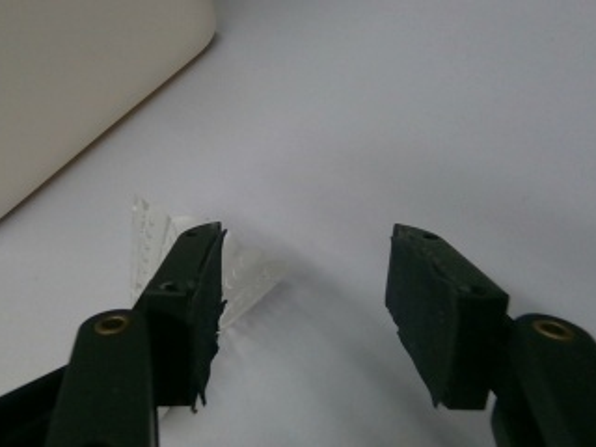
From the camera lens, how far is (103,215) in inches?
8.91

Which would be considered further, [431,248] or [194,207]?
[194,207]

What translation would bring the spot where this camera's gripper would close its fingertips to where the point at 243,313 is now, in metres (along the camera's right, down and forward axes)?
(-0.023, 0.031, 0.054)

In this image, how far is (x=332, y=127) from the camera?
215 millimetres

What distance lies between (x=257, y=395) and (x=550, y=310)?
104 mm

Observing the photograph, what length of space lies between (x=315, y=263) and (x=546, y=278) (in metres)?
0.083

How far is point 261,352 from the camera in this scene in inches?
6.18

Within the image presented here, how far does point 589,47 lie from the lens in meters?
0.197

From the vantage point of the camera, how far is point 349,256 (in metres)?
0.170

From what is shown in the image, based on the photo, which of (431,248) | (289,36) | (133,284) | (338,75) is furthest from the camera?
(289,36)

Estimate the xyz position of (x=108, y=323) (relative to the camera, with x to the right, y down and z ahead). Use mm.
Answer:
(-33, 17, 67)

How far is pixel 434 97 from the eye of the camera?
20.7 cm

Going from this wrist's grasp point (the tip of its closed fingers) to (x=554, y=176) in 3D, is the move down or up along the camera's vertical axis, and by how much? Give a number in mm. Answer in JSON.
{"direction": "up", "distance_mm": 25}

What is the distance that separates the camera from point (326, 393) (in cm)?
14.3

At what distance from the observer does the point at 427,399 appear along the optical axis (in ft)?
0.440

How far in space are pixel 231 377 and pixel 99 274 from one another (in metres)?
0.096

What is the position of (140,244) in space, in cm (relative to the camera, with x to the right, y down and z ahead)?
(-8.0, 1.1, 20.0)

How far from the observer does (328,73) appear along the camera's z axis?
240mm

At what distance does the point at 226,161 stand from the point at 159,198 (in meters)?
0.043

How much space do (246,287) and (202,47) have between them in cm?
19.4

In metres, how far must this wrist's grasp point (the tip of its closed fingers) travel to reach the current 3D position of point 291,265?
0.064

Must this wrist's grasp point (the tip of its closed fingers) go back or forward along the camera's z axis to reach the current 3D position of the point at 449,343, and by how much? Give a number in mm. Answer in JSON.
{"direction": "back", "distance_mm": 37}

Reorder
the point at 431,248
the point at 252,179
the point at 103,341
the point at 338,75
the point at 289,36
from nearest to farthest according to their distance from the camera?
the point at 103,341, the point at 431,248, the point at 252,179, the point at 338,75, the point at 289,36

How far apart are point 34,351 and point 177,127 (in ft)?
0.489

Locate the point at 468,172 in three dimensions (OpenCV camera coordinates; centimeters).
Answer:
(7.2, -2.2, 17.8)

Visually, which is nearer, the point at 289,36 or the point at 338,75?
the point at 338,75
